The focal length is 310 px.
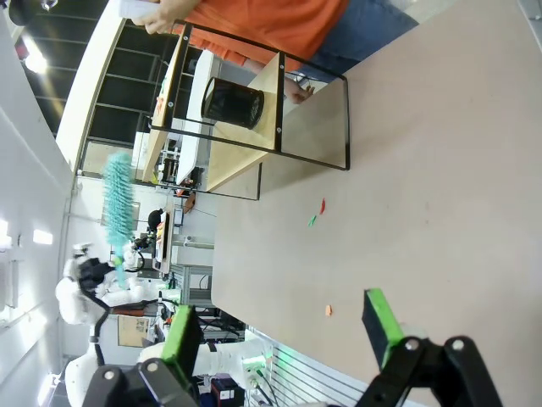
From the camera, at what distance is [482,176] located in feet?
1.046

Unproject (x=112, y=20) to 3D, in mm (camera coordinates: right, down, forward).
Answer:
(-3033, -3590, 4462)

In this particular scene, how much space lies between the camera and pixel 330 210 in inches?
23.40

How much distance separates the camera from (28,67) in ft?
11.842

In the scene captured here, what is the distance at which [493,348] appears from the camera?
268 millimetres

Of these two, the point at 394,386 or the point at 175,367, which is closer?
the point at 394,386

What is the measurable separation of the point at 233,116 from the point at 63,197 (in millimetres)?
5142

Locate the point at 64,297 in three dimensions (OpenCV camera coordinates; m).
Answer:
(-0.662, 0.280, 0.793)

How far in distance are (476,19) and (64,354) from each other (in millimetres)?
6459

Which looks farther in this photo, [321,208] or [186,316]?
[321,208]

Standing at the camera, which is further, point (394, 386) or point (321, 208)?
point (321, 208)

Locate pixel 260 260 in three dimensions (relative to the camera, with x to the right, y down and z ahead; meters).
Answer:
(-0.031, 0.143, 0.845)

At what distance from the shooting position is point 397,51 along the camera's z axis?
18.16 inches

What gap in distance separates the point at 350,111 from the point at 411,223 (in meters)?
0.268

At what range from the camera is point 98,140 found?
15.884 ft

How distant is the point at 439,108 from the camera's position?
383 mm

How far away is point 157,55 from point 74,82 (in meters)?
1.676

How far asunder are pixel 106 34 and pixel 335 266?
6.061 meters

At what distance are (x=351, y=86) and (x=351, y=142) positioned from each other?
0.412 feet

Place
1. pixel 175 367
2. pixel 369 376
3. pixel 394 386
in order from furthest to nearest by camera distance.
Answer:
pixel 369 376 > pixel 175 367 > pixel 394 386

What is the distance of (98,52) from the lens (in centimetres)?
443.0

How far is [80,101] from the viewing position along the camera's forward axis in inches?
172.62

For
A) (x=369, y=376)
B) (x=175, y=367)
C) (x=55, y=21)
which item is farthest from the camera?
(x=55, y=21)
